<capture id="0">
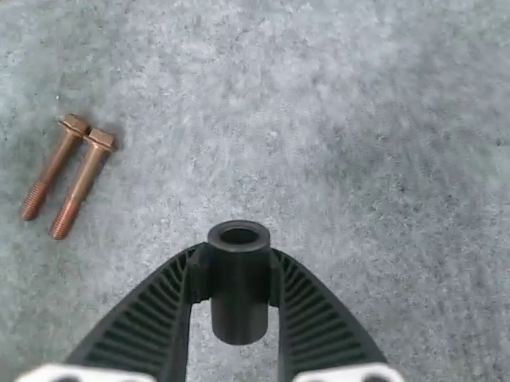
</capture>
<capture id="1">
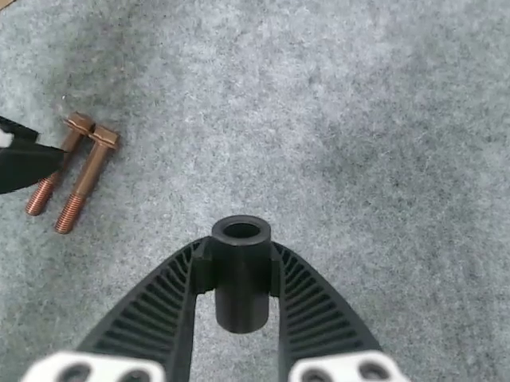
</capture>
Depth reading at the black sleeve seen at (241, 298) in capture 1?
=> 12.2 cm
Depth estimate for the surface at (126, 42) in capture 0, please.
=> 25.3 cm
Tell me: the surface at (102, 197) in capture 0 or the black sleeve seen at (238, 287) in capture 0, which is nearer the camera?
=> the black sleeve seen at (238, 287) in capture 0
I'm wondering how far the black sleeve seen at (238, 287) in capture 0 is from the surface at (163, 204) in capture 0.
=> 13.2 cm
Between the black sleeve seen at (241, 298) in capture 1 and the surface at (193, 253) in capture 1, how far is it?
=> 2.3 cm
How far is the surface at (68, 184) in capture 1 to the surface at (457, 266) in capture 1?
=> 24.8 cm
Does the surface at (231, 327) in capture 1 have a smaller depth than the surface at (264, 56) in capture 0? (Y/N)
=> Y
